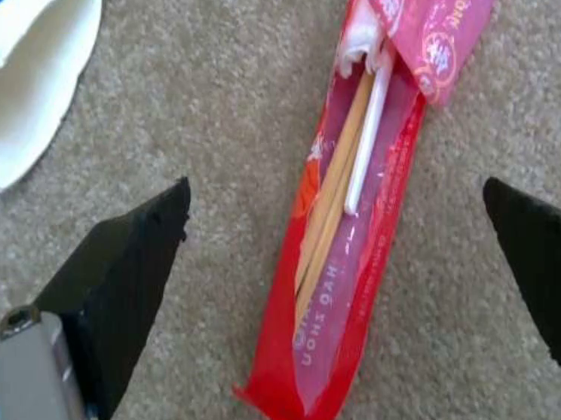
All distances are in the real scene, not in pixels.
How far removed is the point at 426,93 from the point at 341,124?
0.037m

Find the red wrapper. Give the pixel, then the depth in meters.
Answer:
[359,224], 0.146 meters

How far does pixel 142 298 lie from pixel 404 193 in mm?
109

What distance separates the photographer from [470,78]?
0.533 feet

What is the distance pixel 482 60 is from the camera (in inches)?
6.42

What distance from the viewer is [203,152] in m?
0.179

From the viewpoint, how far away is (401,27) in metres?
0.142

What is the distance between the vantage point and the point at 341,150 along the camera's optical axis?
0.149m

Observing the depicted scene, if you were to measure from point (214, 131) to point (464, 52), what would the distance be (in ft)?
0.389

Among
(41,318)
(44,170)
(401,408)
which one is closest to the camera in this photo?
(41,318)

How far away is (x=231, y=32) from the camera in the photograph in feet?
0.631

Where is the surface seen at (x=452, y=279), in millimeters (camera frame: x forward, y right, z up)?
(145, 71, -21)

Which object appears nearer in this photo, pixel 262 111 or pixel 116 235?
pixel 116 235

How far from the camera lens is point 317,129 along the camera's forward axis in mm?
155

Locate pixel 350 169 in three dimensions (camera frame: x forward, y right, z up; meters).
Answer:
(0.148, 0.029, 0.013)

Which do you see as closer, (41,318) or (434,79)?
(41,318)

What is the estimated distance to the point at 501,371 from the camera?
13.4cm

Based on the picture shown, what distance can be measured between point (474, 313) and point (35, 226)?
0.202 meters
